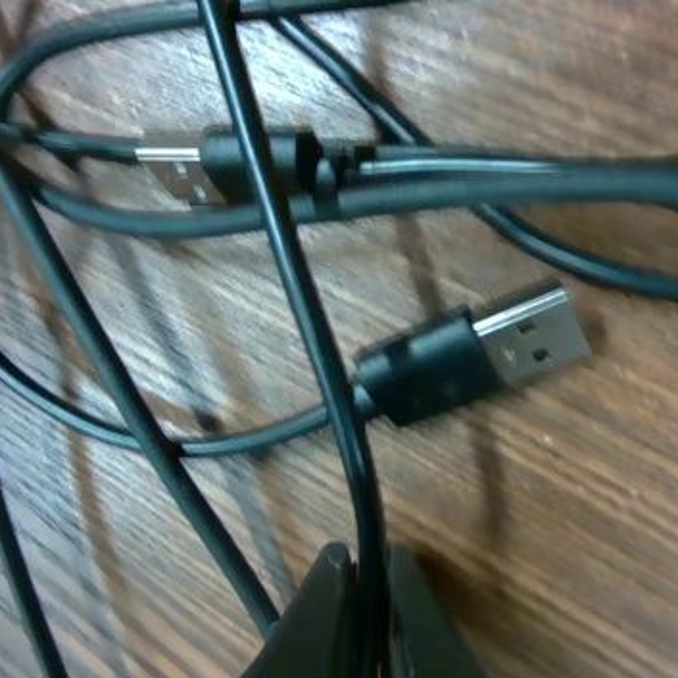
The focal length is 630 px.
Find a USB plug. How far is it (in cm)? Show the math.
Pixel: (477, 354)
Opposite edges: (367, 391), (577, 316)
Size in the image = √((577 − 367)² + (391 − 316)²) = 223 px
True size ≈ 3.0 cm
Depth = focal length × true size / size in the image = 630 × 3.0 / 223 = 8.5 cm
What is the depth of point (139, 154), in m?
0.100
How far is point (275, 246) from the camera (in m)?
0.082
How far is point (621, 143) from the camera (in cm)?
8.5
